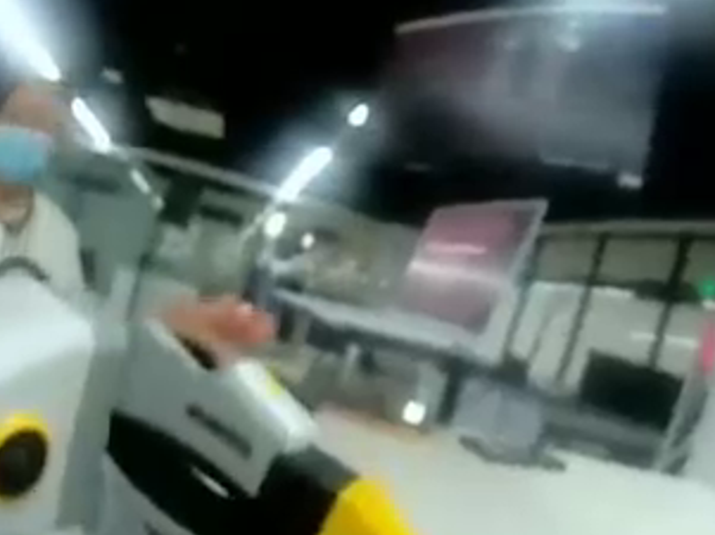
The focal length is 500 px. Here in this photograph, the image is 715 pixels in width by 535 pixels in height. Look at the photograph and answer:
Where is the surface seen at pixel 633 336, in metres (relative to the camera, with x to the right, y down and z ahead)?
(2.135, 0.451, 3.491)

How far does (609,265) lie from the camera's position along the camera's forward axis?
3991 millimetres

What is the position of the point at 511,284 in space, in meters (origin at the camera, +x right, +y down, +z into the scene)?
(0.224, 0.020, 0.715)

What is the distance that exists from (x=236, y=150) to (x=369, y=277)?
1.890 metres

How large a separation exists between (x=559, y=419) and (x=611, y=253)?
2371 mm

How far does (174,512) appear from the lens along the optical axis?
12.4 centimetres

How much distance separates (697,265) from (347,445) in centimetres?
373.9

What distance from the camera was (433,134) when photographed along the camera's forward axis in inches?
35.89

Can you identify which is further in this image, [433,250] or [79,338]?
[433,250]

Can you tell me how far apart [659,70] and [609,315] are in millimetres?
3598

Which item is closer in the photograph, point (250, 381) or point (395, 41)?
point (250, 381)

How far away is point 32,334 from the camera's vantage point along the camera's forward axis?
4.10 inches

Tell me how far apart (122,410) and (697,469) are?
3232 millimetres

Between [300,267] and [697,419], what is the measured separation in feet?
11.876

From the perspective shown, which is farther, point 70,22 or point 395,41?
point 70,22

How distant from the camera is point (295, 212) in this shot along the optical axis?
4.959 meters

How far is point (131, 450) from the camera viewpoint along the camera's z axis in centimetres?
12.9

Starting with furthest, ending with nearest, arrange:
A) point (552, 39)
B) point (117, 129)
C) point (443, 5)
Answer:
point (117, 129) > point (443, 5) > point (552, 39)

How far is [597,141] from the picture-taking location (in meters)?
0.681

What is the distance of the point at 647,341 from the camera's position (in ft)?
11.020

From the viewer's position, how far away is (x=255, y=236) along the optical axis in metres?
4.915

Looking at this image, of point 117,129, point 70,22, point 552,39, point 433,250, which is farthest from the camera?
point 117,129

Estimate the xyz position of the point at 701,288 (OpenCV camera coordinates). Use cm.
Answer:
(249.6, 1.8, 309.3)
